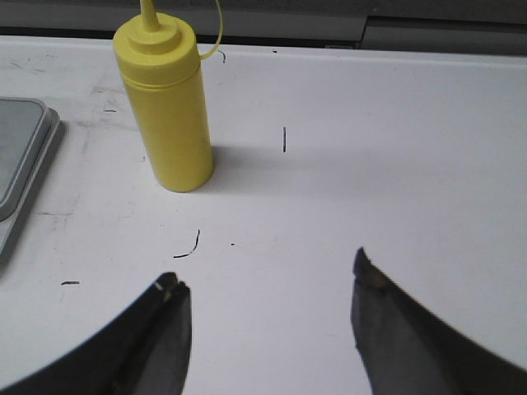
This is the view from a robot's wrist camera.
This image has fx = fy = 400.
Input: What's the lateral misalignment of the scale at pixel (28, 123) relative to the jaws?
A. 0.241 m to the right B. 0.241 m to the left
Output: B
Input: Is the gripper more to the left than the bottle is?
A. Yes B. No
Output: B
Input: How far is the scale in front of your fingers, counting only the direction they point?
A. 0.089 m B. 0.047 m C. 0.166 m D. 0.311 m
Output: D
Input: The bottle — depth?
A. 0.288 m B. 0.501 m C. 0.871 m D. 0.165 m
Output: A
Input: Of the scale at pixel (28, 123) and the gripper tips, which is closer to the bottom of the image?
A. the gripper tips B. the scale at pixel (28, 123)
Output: A
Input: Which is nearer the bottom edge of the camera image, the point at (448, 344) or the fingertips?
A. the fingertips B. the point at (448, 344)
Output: B
